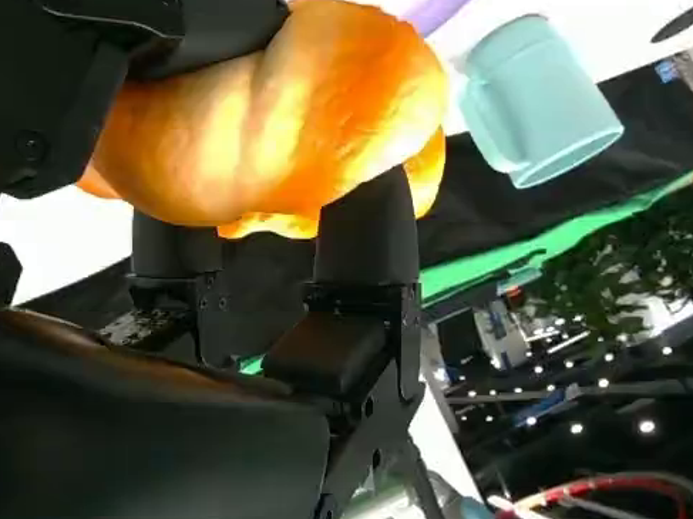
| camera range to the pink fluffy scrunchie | no pink fluffy scrunchie visible |
| closer to camera (the surface at x=670, y=265 vs the surface at x=527, y=19) | the surface at x=527, y=19 |
| mug position in the image | x=532, y=95 |
